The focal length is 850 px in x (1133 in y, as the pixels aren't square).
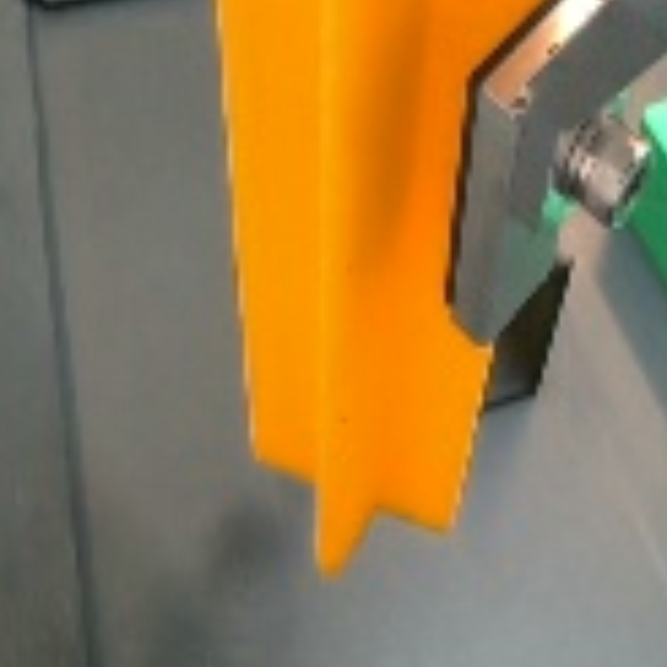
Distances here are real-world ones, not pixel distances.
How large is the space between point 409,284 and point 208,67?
15.36 inches

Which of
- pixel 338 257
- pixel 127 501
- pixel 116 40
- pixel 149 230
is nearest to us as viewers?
pixel 338 257

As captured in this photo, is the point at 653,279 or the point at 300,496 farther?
the point at 653,279

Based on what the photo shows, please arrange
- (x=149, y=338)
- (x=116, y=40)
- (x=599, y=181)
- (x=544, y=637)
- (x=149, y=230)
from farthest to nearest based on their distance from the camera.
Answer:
(x=116, y=40) > (x=149, y=230) > (x=149, y=338) > (x=544, y=637) > (x=599, y=181)

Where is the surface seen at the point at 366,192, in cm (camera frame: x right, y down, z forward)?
(0.5, -1.8, 14.1)

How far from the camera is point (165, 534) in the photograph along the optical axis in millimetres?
380

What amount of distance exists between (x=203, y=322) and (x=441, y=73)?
31.2 centimetres

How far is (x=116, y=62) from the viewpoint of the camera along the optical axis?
52.6 centimetres

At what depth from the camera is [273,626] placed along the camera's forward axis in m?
0.361

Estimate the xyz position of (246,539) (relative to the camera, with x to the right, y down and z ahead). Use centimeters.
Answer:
(-3.9, 6.9, 38.0)

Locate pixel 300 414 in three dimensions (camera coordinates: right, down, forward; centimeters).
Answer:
(-0.8, 1.4, 19.7)

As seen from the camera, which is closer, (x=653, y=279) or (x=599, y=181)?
(x=599, y=181)

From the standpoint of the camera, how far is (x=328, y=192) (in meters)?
0.138

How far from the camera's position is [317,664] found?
0.354 meters

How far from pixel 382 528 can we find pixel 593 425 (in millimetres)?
113

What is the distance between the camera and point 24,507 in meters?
0.354

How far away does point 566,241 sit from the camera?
0.467 meters

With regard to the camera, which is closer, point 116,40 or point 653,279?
point 653,279

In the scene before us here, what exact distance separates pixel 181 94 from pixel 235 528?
0.224 metres

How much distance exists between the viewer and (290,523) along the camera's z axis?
38.5 centimetres

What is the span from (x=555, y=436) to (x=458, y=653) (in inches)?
3.87

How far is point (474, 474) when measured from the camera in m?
0.398
